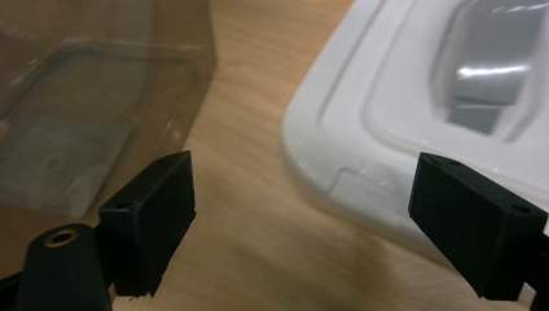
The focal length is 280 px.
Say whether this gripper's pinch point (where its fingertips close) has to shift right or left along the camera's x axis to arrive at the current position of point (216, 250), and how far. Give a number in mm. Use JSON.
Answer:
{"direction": "left", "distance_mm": 32}

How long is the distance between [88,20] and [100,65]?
0.058 m

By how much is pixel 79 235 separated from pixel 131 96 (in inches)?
5.01

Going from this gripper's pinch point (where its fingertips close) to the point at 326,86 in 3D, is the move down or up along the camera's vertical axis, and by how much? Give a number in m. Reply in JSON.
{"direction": "up", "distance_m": 0.043}

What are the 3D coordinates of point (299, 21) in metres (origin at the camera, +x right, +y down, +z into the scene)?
(0.018, -0.095, 0.199)

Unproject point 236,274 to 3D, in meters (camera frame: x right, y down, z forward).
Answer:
(-0.015, 0.047, 0.111)

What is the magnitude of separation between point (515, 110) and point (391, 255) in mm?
108

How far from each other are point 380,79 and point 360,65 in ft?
0.048

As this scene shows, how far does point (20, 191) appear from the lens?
131 millimetres

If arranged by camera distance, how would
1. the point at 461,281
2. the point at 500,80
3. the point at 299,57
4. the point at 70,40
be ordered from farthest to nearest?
1. the point at 70,40
2. the point at 299,57
3. the point at 500,80
4. the point at 461,281

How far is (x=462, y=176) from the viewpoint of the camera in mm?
74

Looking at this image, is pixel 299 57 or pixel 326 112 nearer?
pixel 326 112

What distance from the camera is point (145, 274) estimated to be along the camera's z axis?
6.3cm

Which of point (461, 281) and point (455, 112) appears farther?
point (455, 112)

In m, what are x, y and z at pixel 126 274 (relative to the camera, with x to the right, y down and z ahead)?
(-0.033, 0.027, 0.062)

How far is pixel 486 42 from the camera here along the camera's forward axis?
0.140 m

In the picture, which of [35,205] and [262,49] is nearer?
[35,205]

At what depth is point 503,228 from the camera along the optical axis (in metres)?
0.061

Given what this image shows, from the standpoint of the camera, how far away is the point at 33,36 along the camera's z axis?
20.3cm

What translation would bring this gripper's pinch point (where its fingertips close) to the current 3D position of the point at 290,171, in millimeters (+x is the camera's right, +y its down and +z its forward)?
(-1, 1, 21)

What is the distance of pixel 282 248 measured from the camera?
11.6 centimetres

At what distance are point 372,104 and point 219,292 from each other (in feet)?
0.391

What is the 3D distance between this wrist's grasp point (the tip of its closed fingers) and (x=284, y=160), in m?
0.023

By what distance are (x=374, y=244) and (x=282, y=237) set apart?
38 millimetres

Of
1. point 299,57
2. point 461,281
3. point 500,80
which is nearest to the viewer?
point 461,281

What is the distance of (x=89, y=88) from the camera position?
0.561 ft

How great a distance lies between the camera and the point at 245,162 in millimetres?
139
